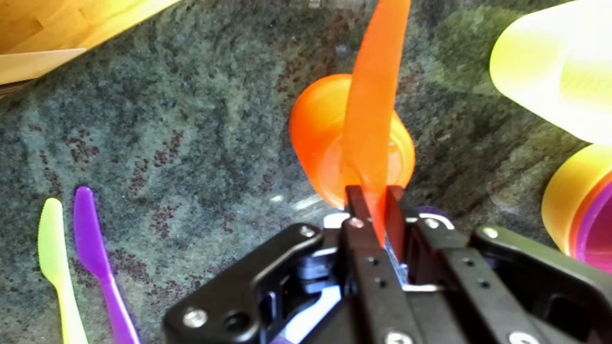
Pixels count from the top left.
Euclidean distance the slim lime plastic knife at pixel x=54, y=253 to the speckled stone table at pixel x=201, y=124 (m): 0.165
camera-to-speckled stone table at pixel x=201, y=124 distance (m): 0.254
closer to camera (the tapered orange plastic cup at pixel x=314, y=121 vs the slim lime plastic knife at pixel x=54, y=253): tapered orange plastic cup
